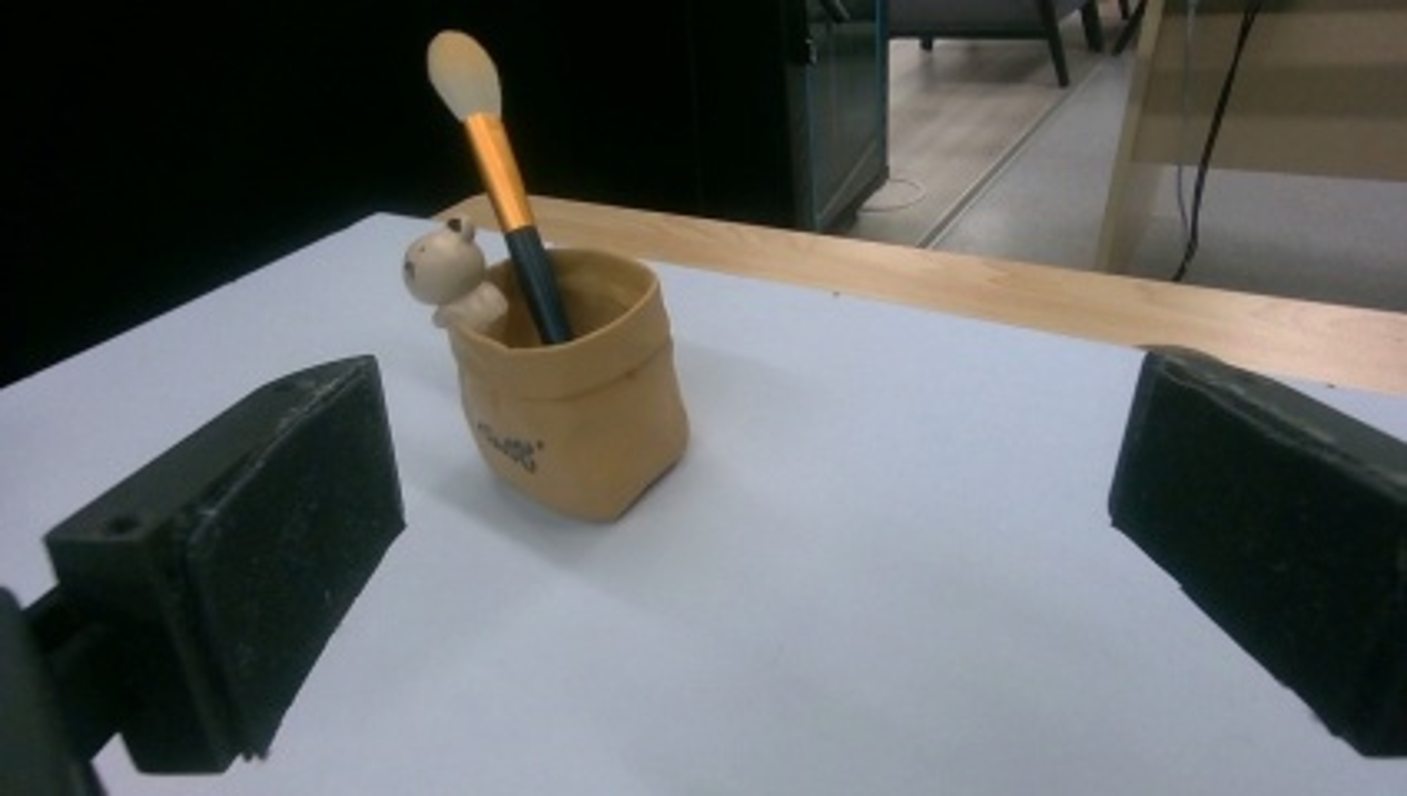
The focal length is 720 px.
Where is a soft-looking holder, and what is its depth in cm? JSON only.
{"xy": [572, 406], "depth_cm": 23.4}
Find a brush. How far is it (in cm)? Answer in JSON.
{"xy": [462, 64], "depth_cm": 27.1}
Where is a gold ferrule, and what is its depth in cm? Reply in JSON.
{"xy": [486, 131], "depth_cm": 26.6}
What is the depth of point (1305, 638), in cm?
6.7
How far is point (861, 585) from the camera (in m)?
0.226
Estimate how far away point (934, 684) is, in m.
0.196
